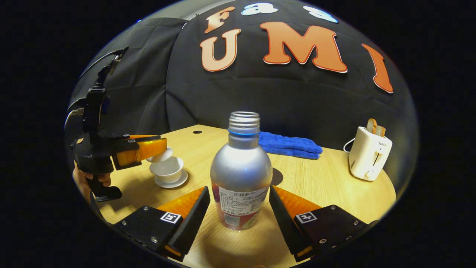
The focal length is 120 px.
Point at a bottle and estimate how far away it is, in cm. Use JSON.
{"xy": [242, 169], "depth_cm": 8.8}
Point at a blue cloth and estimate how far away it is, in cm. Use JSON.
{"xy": [299, 147], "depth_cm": 37.6}
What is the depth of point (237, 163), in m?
0.09
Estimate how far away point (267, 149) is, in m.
0.41
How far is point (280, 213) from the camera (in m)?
0.09
